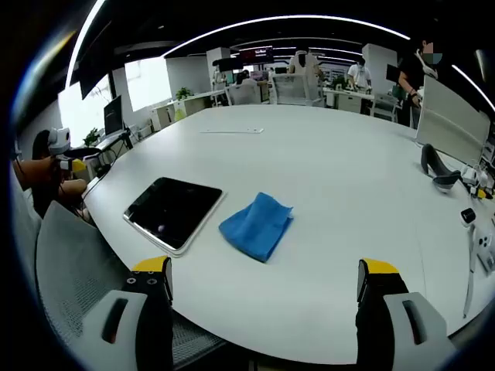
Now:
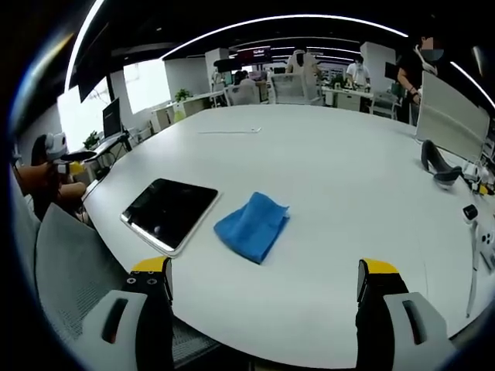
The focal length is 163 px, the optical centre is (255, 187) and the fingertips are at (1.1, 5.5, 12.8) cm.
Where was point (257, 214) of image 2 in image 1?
[262, 214]
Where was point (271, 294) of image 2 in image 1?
[276, 292]
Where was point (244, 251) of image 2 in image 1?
[250, 250]
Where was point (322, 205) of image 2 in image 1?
[324, 206]
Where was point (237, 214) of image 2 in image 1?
[242, 214]
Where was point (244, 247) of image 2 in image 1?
[250, 247]
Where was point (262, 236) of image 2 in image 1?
[267, 236]
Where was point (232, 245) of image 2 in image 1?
[238, 244]
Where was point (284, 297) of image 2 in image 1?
[288, 296]
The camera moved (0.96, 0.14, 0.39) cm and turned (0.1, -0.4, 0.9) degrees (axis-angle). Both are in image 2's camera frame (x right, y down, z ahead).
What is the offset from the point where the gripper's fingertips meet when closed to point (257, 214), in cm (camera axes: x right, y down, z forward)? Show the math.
In image 1: (262, 214)
Lens distortion: small
Corrected for the turn = (262, 214) rotated by (-0.1, 0.4, -0.9) degrees = (264, 214)
Parallax in x = 264 - 257 = 7 px, too small to triangulate
Estimated depth: about 24.6 cm
Right of the camera = (x - centre x) * depth / focal length = (257 - 255) * 24.6 / 163 = 0.3 cm
Down from the camera = (y - centre y) * depth / focal length = (214 - 187) * 24.6 / 163 = 4.1 cm
From the fingertips = (right, down, depth) - fingertips = (0.3, 4.1, 24.6) - (1.1, 5.5, 12.8) = (-0.8, -1.4, 11.8) cm
Between the fingers? no
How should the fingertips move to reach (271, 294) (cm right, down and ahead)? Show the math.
In image 1: (276, 292)
Lens distortion: too large to triangulate
Estimated depth: about 16.2 cm
Right of the camera: about 1.9 cm
Down from the camera: about 12.6 cm
From the fingertips = (right, down, depth) - fingertips = (1.9, 12.6, 16.2) - (1.1, 5.5, 12.8) = (0.8, 7.1, 3.4) cm
Between the fingers? no
